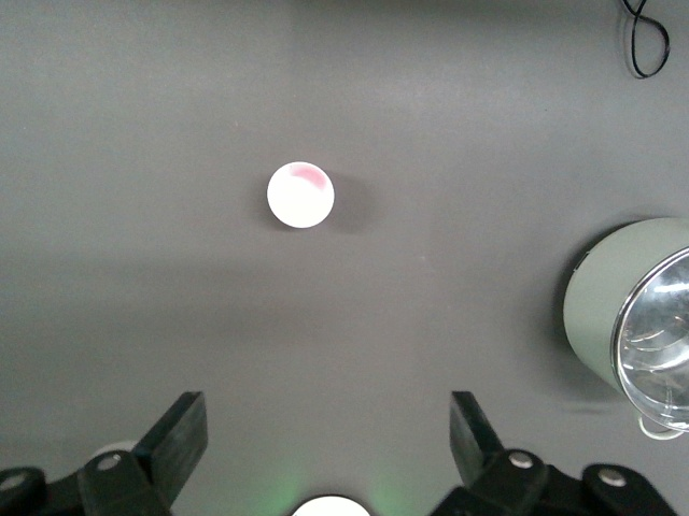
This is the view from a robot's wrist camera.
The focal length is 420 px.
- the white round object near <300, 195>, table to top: 1.9 inches
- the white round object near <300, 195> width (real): 3.2 inches
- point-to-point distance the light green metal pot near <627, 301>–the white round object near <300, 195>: 16.2 inches
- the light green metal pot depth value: 18.9 inches
